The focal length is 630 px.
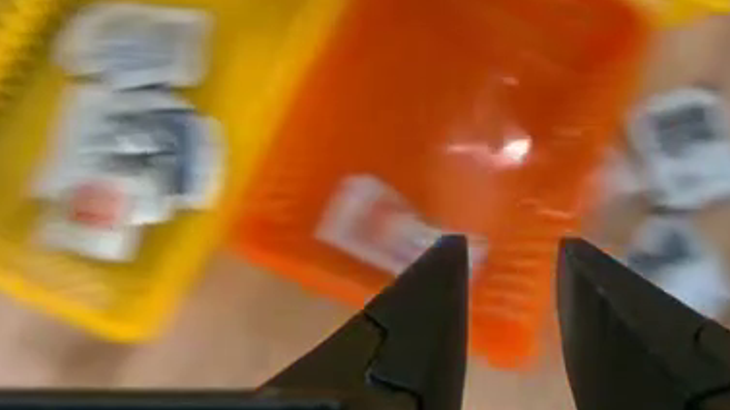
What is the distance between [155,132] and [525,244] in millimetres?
155

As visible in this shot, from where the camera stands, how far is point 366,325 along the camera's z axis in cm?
7.5

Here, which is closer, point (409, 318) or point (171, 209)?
point (409, 318)

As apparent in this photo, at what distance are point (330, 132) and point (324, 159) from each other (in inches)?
0.47

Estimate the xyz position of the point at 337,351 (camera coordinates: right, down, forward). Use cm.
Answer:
(-0.3, 1.6, 6.9)

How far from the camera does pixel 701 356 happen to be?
0.203 feet

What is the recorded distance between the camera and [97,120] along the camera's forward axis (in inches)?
10.47

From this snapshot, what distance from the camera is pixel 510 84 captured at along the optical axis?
283 millimetres

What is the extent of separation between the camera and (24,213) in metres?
0.264

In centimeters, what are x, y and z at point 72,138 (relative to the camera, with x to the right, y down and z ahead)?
(-11.4, -2.7, 26.5)

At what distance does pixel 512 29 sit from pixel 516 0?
0.020 m

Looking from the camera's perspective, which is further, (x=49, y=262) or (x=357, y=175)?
(x=357, y=175)

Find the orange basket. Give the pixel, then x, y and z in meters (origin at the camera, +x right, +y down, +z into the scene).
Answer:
(477, 68), at (0.052, -0.063, 0.283)

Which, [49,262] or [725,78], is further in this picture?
[725,78]

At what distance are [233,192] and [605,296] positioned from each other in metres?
0.158

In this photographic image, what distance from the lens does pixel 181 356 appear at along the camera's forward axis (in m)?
0.266

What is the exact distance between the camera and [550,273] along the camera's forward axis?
0.219 m

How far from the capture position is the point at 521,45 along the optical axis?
0.931 ft
